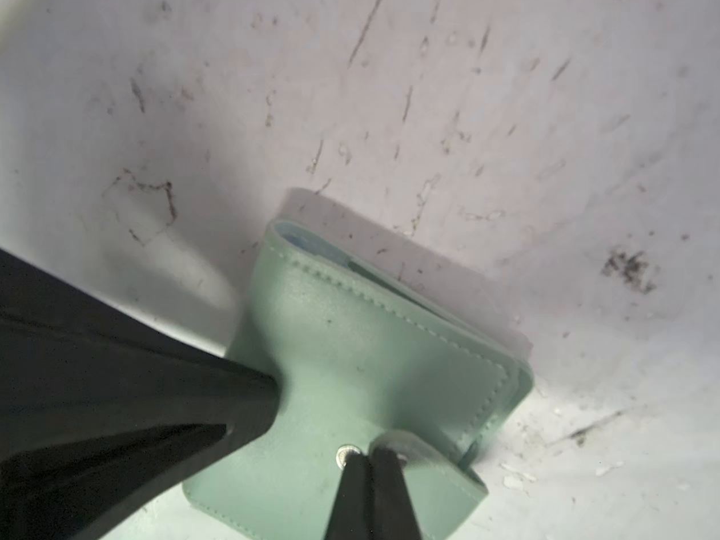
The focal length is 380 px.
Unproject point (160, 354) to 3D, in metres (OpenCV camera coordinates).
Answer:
(-0.045, 0.018, 0.088)

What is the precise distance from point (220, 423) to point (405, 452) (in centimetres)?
5.1

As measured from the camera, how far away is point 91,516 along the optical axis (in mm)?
91

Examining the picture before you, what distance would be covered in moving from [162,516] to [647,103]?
8.73 inches

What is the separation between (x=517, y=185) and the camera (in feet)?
0.301

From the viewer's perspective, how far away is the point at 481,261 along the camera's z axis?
101 millimetres

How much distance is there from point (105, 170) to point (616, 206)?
14.1cm

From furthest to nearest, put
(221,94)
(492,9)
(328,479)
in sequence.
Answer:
1. (328,479)
2. (221,94)
3. (492,9)

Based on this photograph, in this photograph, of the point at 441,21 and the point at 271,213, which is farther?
the point at 271,213

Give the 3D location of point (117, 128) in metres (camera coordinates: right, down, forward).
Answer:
(-0.070, -0.038, 0.111)

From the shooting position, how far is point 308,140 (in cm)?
9.9

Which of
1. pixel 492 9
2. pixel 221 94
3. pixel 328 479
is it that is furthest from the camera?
pixel 328 479

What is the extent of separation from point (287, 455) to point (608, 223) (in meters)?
0.109

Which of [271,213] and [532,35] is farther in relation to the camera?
[271,213]

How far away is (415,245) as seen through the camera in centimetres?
10.3

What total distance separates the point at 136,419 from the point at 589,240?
10.9 centimetres

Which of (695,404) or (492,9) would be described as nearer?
(492,9)

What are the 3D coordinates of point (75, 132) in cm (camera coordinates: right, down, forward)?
(-8.5, -3.8, 11.5)

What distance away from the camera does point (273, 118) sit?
0.100 meters

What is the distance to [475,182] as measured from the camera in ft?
0.308

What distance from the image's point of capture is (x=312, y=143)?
0.100 meters

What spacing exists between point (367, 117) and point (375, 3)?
0.075 feet

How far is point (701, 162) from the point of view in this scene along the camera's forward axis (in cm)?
8.1
